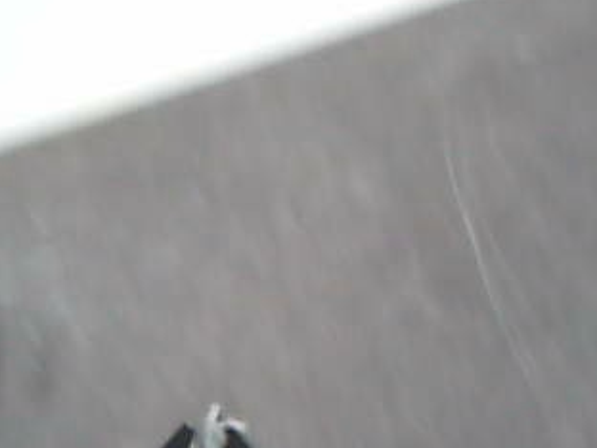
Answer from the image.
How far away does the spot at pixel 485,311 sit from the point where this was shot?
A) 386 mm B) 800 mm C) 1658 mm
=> A)
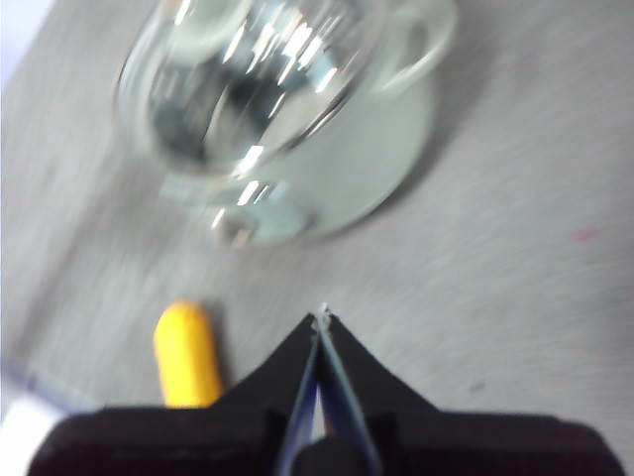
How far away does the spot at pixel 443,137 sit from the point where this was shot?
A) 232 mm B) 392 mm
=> B)
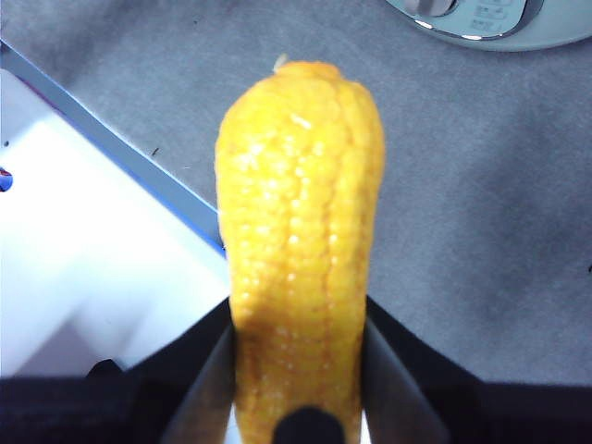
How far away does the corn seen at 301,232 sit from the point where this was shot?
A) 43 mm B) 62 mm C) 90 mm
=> C)
